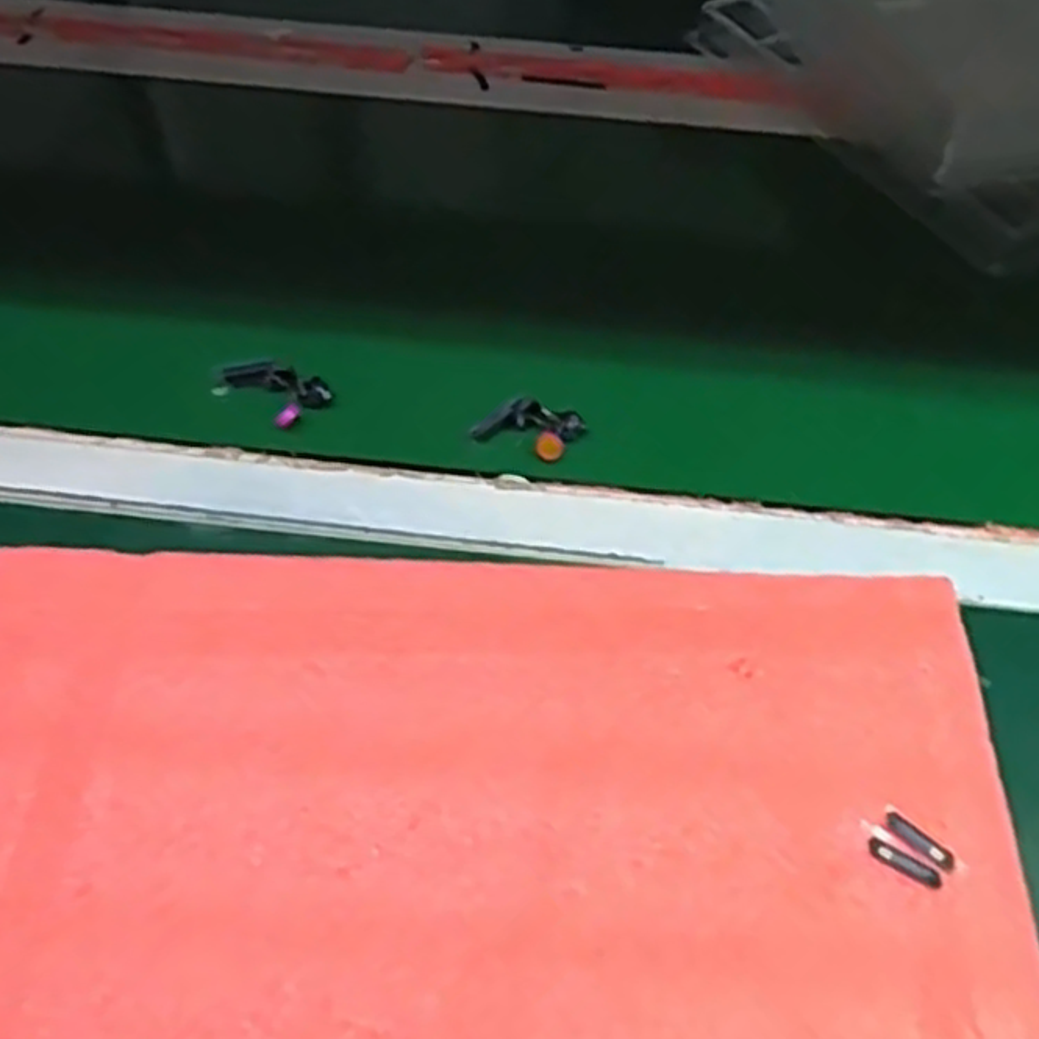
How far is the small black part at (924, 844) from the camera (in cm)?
38.4
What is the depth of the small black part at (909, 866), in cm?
37.9
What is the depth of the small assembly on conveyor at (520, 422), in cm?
51.7
